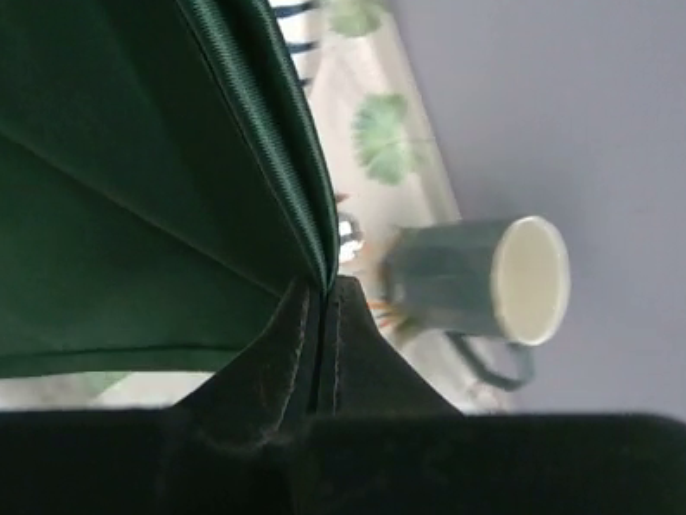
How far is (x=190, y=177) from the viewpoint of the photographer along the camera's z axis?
15.3 centimetres

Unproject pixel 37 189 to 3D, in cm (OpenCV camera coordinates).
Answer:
(-8.7, -2.0, 19.3)

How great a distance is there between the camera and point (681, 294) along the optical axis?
17.39 inches

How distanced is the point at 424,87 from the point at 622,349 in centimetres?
24.5

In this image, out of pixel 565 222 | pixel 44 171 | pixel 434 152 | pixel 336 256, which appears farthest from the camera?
pixel 434 152

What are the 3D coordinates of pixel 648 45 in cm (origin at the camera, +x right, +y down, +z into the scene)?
(17.4, -12.0, 37.2)

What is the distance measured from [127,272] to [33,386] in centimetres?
19.8

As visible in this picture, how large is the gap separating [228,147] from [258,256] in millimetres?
26

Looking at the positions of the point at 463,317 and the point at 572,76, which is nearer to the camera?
the point at 572,76

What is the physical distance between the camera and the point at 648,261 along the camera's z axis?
446mm

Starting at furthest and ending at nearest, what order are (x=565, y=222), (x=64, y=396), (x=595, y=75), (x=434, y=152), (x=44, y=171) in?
(x=434, y=152) → (x=565, y=222) → (x=595, y=75) → (x=64, y=396) → (x=44, y=171)

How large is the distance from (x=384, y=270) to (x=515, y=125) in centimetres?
14.2

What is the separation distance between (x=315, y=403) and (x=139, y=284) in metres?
0.119

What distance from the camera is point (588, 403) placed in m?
0.555

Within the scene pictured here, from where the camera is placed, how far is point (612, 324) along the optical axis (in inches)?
19.50

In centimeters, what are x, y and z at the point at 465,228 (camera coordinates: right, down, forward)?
(8.3, -2.0, 46.0)

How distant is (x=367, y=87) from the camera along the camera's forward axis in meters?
0.495

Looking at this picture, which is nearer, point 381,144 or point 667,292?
point 667,292

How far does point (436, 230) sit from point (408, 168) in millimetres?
67

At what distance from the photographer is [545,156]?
464 millimetres

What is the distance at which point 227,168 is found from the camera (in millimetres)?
147

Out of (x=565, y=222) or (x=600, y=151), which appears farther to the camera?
(x=565, y=222)

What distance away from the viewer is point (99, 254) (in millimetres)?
195
